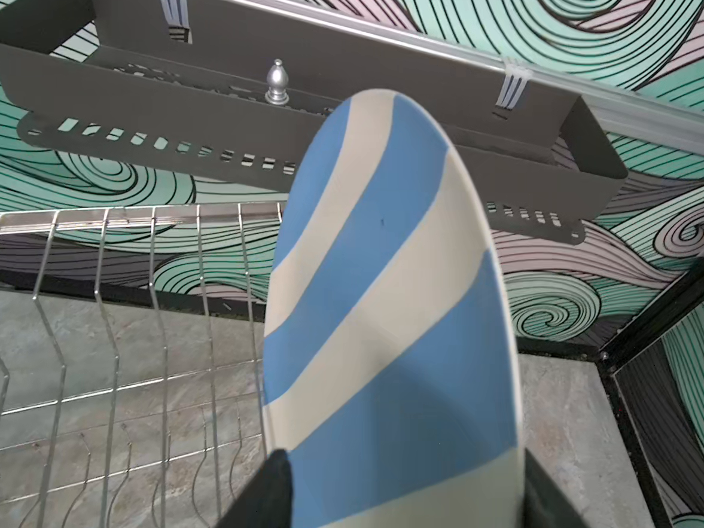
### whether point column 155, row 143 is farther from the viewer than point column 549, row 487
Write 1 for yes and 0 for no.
1

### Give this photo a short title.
Striped Plate Beside a Wire Rack

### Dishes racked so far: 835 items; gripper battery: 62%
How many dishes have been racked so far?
So far, 835 items have been racked.

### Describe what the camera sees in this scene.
A striped, rounded object fills the middle of the view, with dark gripper fingers at the bottom edge on both sides of it. A metal wire rack stands on the left over a grey, stone-like surface. Behind them are a long grey holder with slots and a wall covered in swirling line patterns.

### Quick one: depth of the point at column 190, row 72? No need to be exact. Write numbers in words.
Three hundred forty-two millimetres.

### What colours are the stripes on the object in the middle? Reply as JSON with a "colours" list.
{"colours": ["blue", "cream"]}

